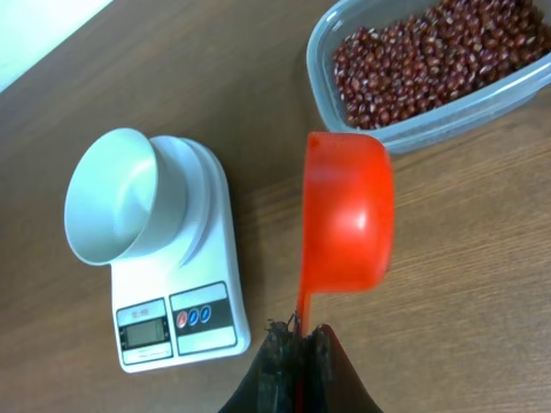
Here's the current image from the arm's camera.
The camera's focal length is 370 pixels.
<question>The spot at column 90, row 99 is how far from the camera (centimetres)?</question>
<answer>Estimated at 54.8cm.</answer>
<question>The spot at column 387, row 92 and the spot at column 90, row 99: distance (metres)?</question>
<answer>roughly 0.456m</answer>
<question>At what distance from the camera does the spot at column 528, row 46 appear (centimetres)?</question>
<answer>That's 21.6cm.</answer>
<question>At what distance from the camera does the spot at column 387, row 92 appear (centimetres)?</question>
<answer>25.0cm.</answer>
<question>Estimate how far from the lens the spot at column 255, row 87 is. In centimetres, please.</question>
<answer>38.7cm from the camera.</answer>
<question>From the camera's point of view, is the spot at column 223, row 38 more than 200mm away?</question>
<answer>yes</answer>
